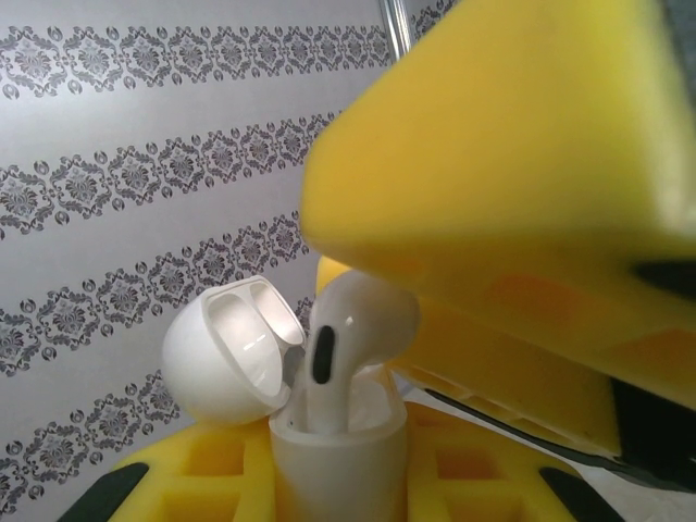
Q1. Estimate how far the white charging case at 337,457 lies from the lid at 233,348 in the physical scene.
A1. 2.4cm.

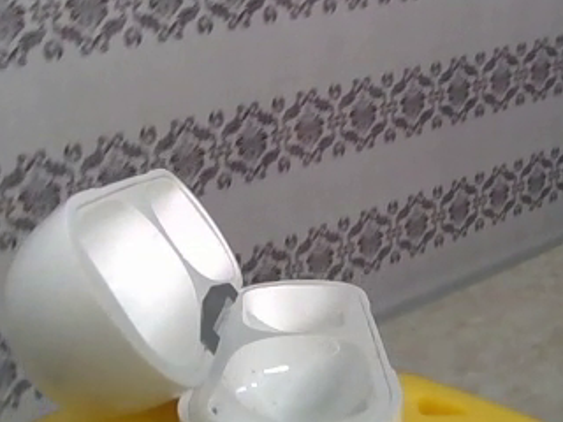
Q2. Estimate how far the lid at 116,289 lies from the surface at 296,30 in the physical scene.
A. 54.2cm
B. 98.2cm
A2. A

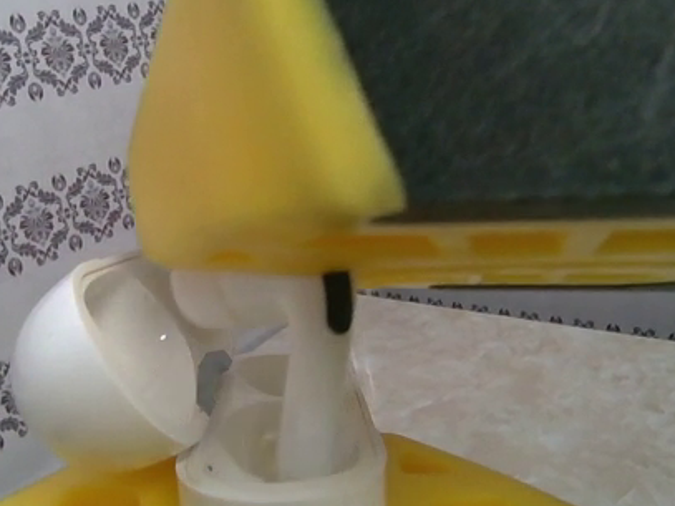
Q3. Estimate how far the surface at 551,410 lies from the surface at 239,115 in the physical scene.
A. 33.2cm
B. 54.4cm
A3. B

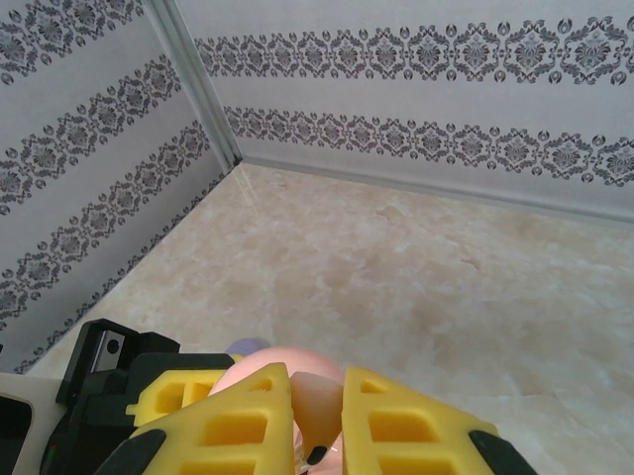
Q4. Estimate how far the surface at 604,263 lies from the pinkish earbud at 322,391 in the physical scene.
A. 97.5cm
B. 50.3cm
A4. B

